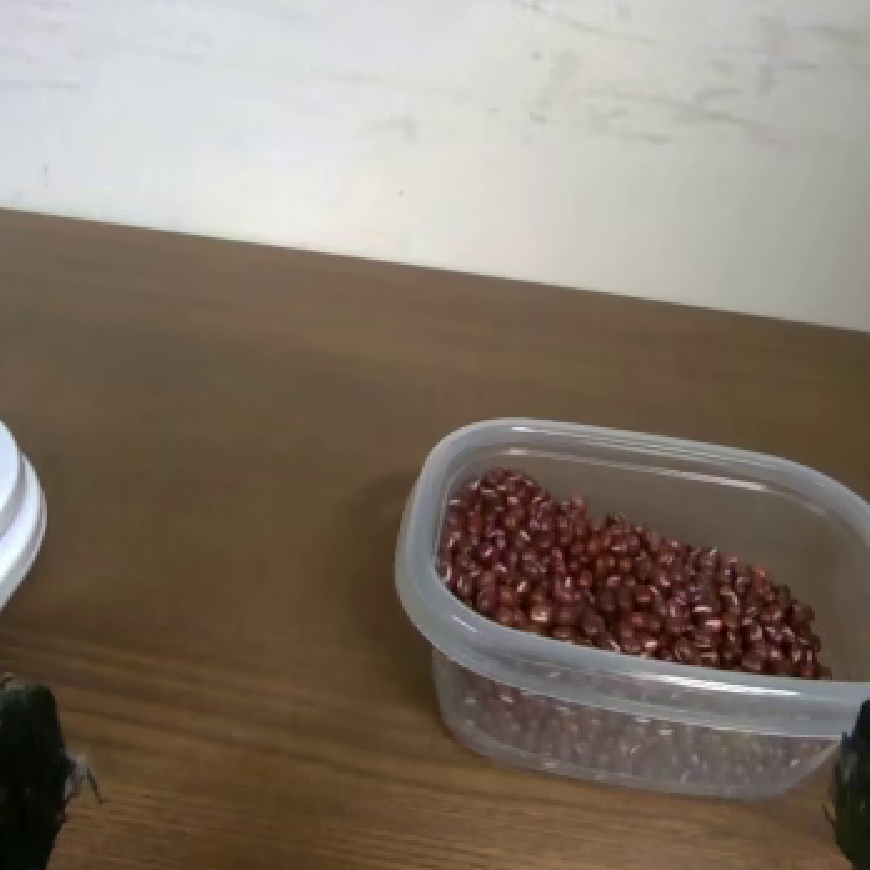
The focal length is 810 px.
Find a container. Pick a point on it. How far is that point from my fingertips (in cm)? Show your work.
Where the fingertips would meet: pixel (461, 733), depth ~ 9.5 cm
Container: pixel (573, 711), depth ~ 22.9 cm
Ahead = object depth - fingertip depth = 22.9 - 9.5 = 13.4 cm
Right of the fingertips ~ 3.1 cm
Down from the fingertips ~ 4.3 cm
Straight-line distance = sqrt(ahead**2 + right**2 + down**2) = sqrt(13.4**2 + 3.1**2 + 4.3**2) = 14.4 cm
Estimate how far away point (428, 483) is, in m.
0.26
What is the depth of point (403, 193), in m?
0.59
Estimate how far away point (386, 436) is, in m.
0.41
